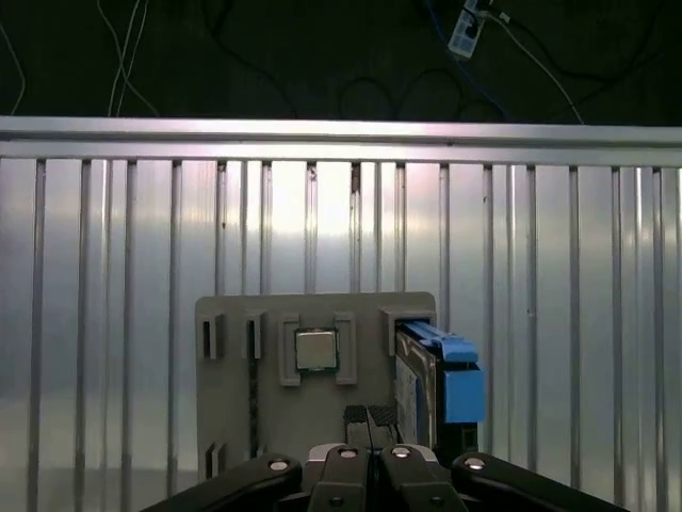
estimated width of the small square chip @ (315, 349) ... 3.4 cm
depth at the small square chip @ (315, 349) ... 35.2 cm
